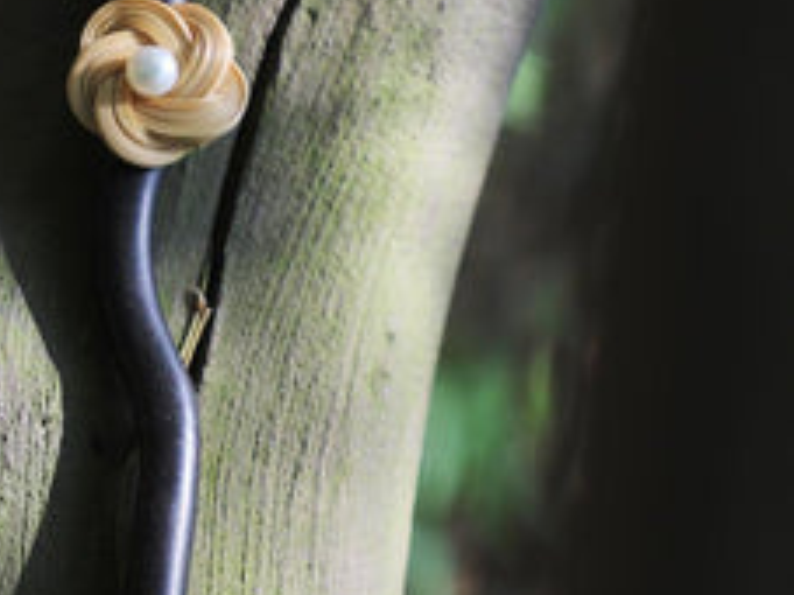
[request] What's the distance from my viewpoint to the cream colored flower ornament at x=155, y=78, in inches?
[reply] It's about 12.4 in away.
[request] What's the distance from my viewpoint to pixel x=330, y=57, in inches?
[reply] It's about 13.1 in away.
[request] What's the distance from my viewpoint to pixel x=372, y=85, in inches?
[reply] It's about 13.1 in away.
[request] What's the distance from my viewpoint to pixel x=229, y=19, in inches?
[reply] It's about 13.1 in away.
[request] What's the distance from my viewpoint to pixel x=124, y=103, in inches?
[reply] It's about 12.5 in away.
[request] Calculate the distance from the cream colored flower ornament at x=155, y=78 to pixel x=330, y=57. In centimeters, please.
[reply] ~2.8 cm
